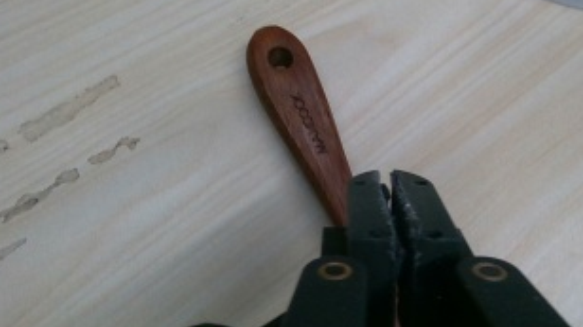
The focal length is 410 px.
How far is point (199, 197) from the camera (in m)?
0.15
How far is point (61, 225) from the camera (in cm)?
14.0
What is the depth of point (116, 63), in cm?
15.8
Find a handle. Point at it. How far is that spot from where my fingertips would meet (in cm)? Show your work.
Where the fingertips would meet: pixel (385, 207), depth ≈ 11.4 cm
Handle: pixel (281, 70), depth ≈ 15.3 cm
Forward = object depth - fingertip depth = 15.3 - 11.4 = 3.9 cm
Right of the fingertips ≈ -3.5 cm
Down from the fingertips ≈ -4.8 cm
Straight-line distance = √(forward² + right² + down²) = √(3.9² + (-3.5)² + (-4.8)²) = 7.1 cm
